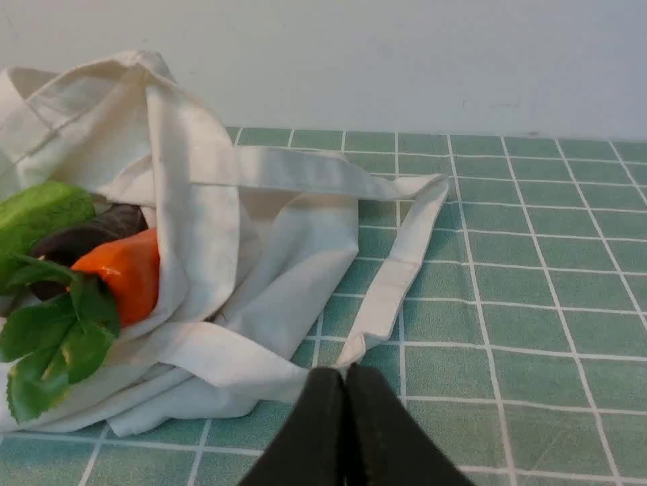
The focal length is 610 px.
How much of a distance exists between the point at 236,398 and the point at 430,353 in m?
0.115

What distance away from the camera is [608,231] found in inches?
17.76

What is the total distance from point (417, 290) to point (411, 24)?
0.242 m

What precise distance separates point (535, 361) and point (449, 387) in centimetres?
5.6

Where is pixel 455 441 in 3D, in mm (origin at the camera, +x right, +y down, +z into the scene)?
(64, 96, 297)

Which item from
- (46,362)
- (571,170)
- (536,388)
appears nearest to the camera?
(46,362)

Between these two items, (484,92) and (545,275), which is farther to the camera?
(484,92)

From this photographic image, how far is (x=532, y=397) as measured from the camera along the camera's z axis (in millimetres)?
323

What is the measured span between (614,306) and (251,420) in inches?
9.30

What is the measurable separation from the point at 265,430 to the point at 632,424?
18.4cm

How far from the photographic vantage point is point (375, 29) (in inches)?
20.17

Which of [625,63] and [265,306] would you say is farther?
[625,63]

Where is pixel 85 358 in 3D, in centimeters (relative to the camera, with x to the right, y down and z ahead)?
(-9.6, 4.6, 24.4)

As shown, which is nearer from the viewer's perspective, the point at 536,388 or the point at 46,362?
the point at 46,362

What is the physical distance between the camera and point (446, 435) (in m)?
0.299

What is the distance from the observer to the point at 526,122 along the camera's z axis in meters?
0.565

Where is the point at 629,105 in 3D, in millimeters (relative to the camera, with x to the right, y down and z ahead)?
(271, -122, 552)

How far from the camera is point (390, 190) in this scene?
0.435 meters

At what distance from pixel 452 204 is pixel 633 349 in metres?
0.167

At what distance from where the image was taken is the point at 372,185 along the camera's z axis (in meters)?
0.417

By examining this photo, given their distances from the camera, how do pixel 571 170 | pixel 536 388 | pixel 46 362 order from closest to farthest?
pixel 46 362 → pixel 536 388 → pixel 571 170

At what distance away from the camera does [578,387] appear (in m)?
0.330

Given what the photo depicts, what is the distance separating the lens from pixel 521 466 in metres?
0.289
